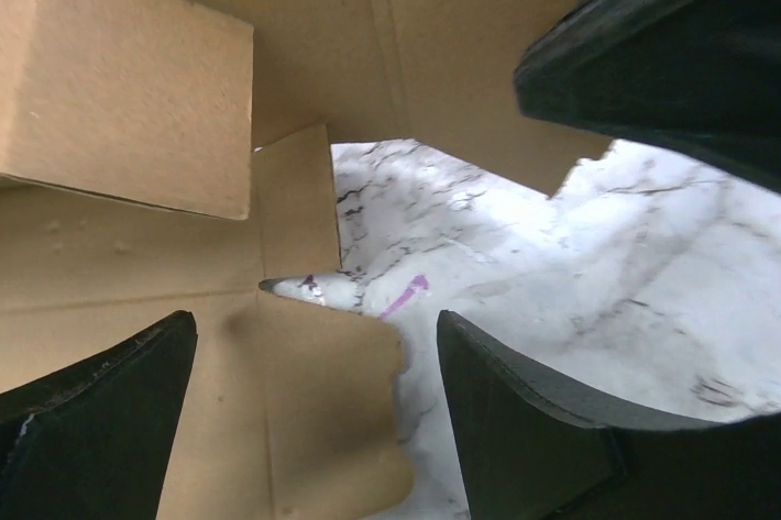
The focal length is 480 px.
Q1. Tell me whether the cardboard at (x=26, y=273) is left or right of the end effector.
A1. Left

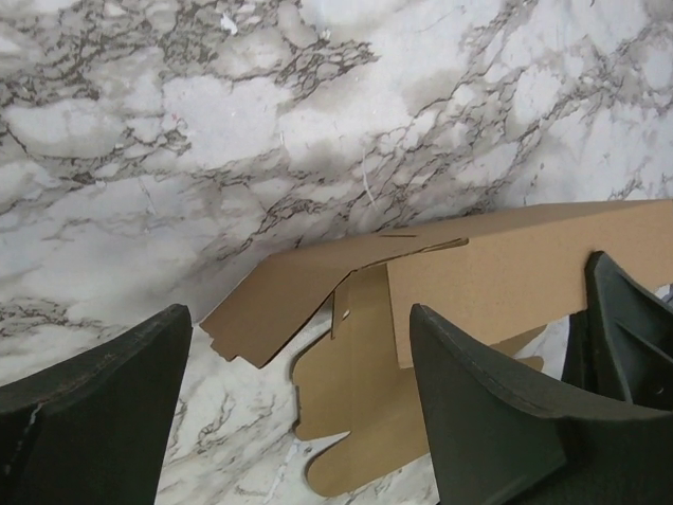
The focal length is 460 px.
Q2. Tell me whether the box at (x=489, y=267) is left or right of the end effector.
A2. Right

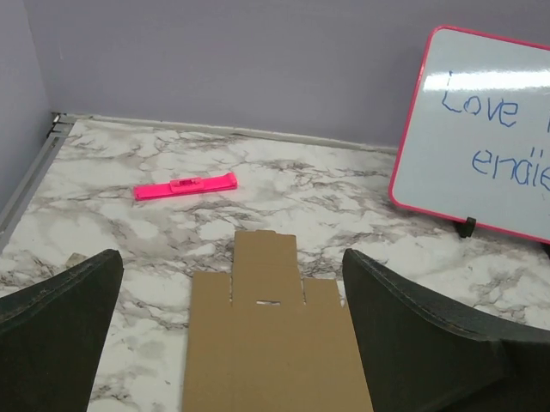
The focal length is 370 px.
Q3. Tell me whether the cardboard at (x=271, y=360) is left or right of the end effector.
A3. Right

